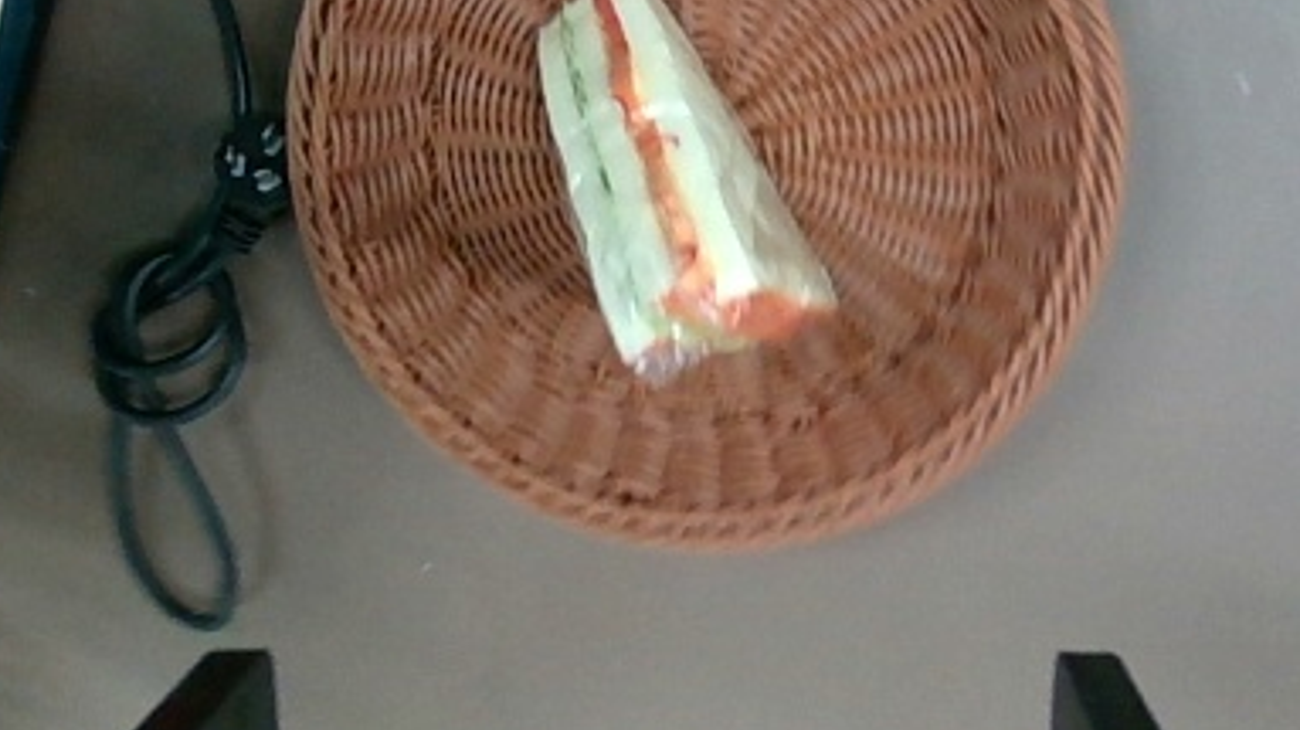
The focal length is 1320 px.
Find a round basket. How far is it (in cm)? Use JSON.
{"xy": [1003, 28], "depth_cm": 47.5}
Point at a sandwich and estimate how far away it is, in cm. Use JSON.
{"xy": [670, 178], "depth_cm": 41.4}
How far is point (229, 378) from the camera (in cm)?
53.4
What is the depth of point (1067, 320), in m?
0.461
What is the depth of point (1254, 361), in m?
0.519
